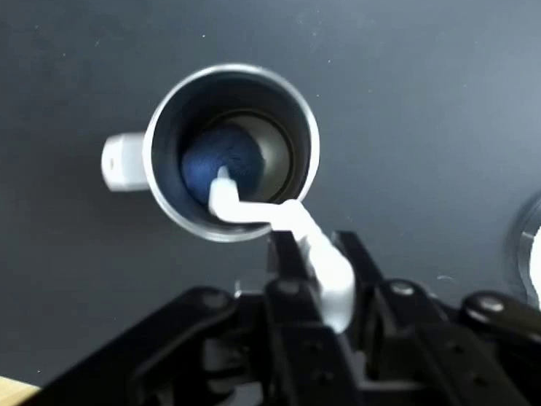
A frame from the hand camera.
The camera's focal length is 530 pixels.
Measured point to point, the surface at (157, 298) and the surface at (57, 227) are 11.8cm apart.
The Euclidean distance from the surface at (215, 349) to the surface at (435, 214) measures 49.2cm.
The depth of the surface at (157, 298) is 51.5cm.
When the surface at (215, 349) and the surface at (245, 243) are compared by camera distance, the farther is the surface at (245, 243).
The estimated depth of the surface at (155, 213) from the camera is 49.3cm.
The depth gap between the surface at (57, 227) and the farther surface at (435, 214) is 10.0cm.
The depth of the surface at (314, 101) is 50.8cm.
